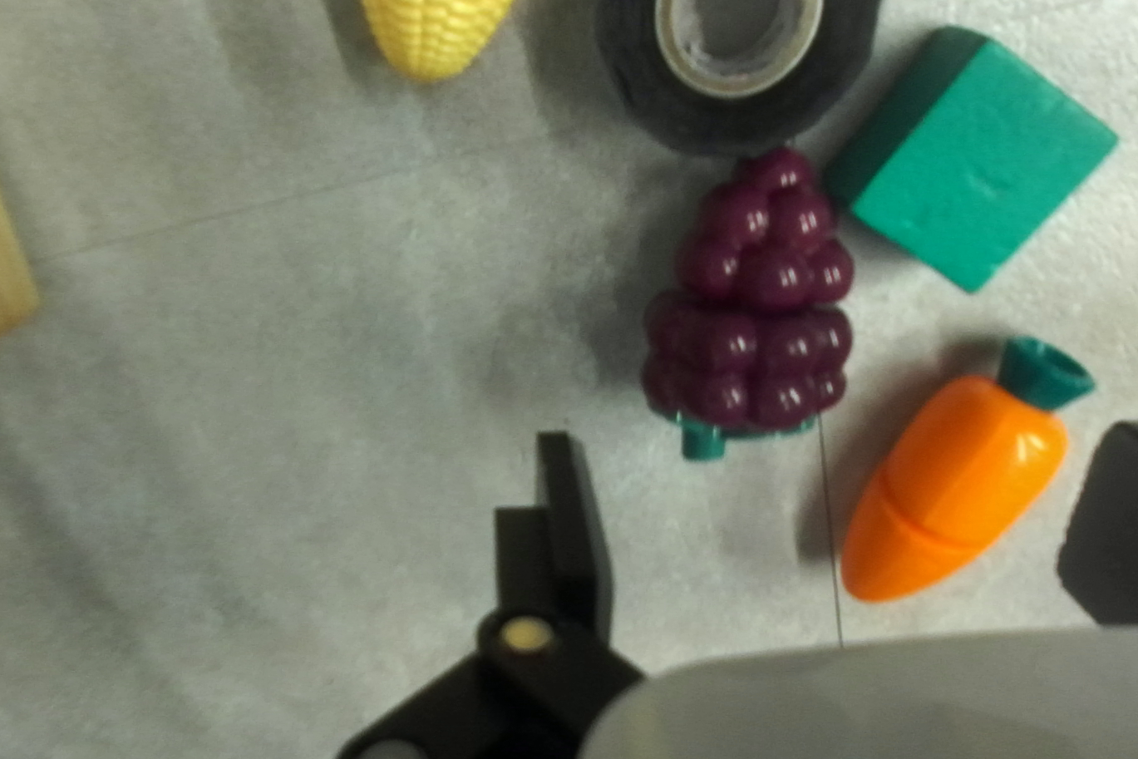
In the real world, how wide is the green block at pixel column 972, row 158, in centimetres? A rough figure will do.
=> 4 centimetres
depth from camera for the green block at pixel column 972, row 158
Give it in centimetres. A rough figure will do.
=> 18 centimetres
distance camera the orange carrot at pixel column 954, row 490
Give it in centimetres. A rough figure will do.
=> 22 centimetres
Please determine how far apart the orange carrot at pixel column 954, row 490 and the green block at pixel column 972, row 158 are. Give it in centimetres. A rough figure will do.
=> 8 centimetres
